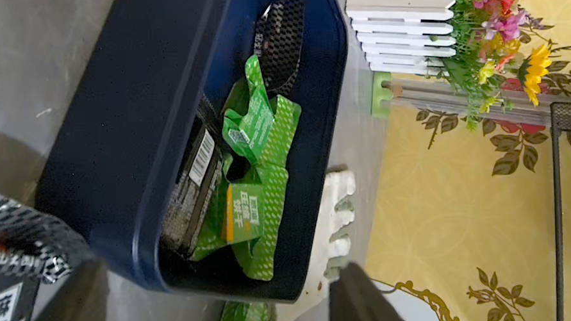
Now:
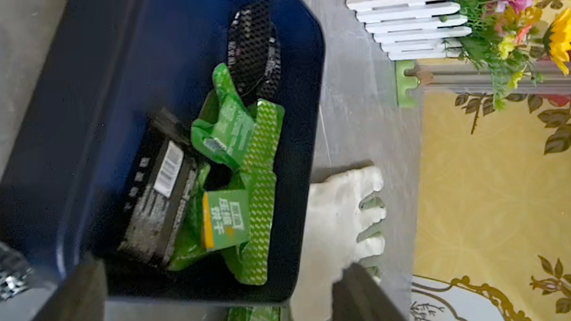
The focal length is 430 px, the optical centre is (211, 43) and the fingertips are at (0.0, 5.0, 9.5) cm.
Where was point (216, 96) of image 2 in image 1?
[246, 88]
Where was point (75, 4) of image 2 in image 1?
out of view
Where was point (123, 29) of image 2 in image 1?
[205, 9]
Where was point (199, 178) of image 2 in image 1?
[223, 169]
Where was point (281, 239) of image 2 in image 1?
[288, 236]
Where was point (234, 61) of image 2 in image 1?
[260, 54]
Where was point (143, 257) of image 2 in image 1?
[173, 245]
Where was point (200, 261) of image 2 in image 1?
[215, 252]
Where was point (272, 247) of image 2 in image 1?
[280, 244]
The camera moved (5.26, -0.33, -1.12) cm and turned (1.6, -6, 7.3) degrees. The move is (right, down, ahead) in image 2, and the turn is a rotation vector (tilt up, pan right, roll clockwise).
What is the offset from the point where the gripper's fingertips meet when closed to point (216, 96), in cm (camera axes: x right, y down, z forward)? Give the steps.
Same point in image 1: (246, 88)
Lens distortion: small
Corrected for the turn = (246, 88) rotated by (-1.6, 6, -7.3) degrees = (298, 93)
Shift in x = 298 - 216 = 82 px
Pixels from centre = 298 - 211 = 87 px
Depth = (focal length × move right - pixels from centre × move ahead) / shift = (430 × 5.26 - 87 × (-1.12)) / 82 = (2261.8 - (-97.44)) / 82 = 2359.24 / 82 = 28.8 cm
Right of the camera ≈ 0.4 cm
Down from the camera ≈ 3.3 cm
Offset = (right, down, depth) - fingertips = (0.4, 3.3, 28.8) - (0.0, 5.0, 9.5) = (0.4, -1.7, 19.3) cm
Is that point where the fingertips would close? no
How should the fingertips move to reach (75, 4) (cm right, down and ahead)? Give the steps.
Same point in image 1: out of view, so can't triangulate
Depth by eye ≈ 21.6 cm
Right of the camera = (x - centre x) × depth / focal length = (75 - 211) × 21.6 / 430 = -6.8 cm
Down from the camera = (y - centre y) × depth / focal length = (4 - 43) × 21.6 / 430 = -2.0 cm
Offset = (right, down, depth) - fingertips = (-6.8, -2.0, 21.6) - (0.0, 5.0, 9.5) = (-6.8, -7.0, 12.1) cm
Is that point where the fingertips would close? no
